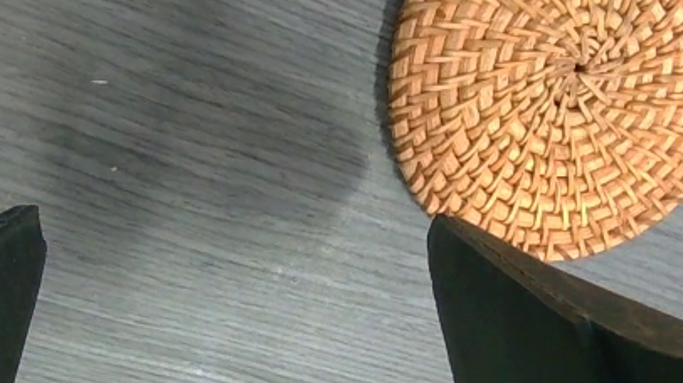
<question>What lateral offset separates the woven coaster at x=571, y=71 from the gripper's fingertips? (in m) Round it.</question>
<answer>Roughly 0.09 m to the right for the woven coaster at x=571, y=71.</answer>
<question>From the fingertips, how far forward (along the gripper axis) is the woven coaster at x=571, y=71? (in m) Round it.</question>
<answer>0.04 m in the pointing direction.</answer>
